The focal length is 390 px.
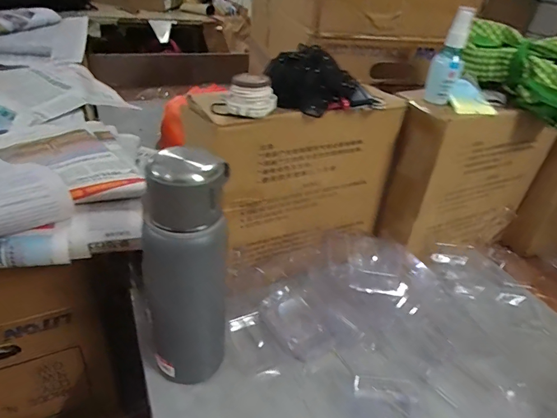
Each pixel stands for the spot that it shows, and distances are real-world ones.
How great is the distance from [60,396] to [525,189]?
879 mm

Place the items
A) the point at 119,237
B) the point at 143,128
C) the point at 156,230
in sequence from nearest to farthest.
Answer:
the point at 156,230 → the point at 119,237 → the point at 143,128

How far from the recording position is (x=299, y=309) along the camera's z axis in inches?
21.50

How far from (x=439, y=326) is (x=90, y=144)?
1.881ft

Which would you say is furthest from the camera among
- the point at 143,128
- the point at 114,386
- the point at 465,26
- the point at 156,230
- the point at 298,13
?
the point at 143,128

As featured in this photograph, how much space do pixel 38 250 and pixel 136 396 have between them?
458 millimetres

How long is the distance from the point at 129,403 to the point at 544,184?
0.850 meters

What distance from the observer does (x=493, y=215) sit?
0.695 meters

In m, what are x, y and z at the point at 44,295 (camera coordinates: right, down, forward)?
(-0.322, 0.119, 0.541)

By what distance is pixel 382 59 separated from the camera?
2.392 ft

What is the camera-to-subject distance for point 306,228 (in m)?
0.585

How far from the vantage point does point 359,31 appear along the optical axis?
0.708 m

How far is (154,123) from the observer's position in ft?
3.461

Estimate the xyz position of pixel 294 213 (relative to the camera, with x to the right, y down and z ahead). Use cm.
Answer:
(2.3, 0.6, 55.7)

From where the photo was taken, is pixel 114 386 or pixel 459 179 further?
pixel 114 386

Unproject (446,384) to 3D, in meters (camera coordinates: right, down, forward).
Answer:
(0.209, 0.218, 0.487)

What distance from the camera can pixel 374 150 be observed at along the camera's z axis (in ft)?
1.845

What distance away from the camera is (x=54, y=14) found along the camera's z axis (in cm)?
131.6

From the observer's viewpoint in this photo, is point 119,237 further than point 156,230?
Yes

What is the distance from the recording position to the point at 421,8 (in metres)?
0.706

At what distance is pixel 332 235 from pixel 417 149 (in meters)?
0.178

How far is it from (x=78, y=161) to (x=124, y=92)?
3.128 feet
